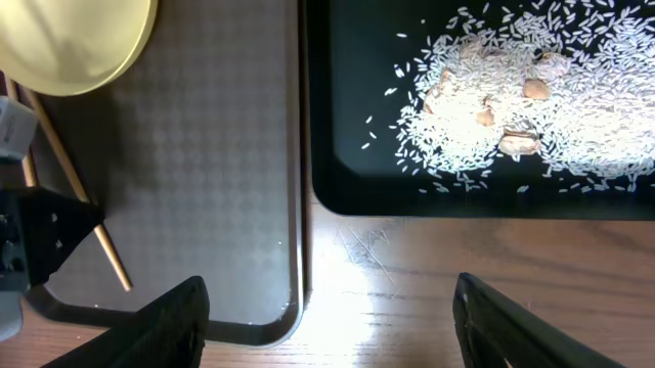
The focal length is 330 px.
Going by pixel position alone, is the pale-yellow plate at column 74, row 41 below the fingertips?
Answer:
no
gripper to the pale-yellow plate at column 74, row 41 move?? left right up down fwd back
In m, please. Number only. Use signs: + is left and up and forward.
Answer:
0.22, 0.06, 0.24
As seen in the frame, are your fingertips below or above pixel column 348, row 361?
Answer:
above
